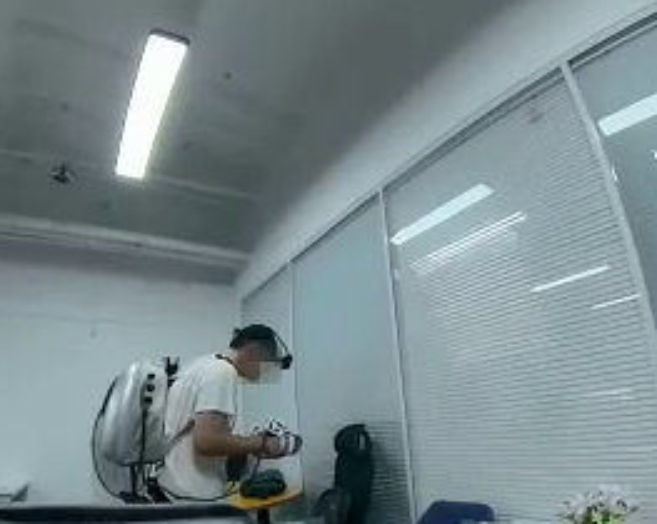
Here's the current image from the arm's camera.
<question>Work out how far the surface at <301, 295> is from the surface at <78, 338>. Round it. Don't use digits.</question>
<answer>Two hundred twenty-four centimetres.</answer>
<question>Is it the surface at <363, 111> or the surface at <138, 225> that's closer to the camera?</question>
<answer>The surface at <363, 111>.</answer>
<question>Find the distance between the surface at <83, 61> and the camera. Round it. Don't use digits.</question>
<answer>Two hundred sixty-three centimetres.</answer>
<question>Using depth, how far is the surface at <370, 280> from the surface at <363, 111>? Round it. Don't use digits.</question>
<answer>One hundred sixteen centimetres.</answer>
